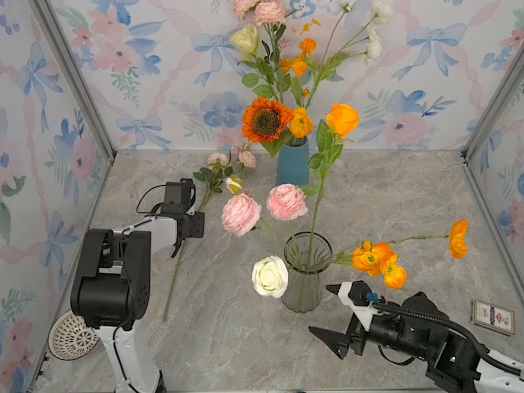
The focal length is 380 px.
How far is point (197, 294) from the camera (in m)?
0.928
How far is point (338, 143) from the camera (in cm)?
73.9
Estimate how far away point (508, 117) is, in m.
1.083
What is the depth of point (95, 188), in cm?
119.5
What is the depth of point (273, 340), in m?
0.863
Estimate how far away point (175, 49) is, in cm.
98.7
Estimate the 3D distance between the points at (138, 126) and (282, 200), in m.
0.701
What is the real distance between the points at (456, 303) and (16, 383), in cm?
102.5
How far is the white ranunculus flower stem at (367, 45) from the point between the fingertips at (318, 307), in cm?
58.7
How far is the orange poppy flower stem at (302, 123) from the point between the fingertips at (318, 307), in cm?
36.4
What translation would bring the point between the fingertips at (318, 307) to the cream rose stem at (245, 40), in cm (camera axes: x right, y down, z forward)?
-15.1, -56.9, 10.5
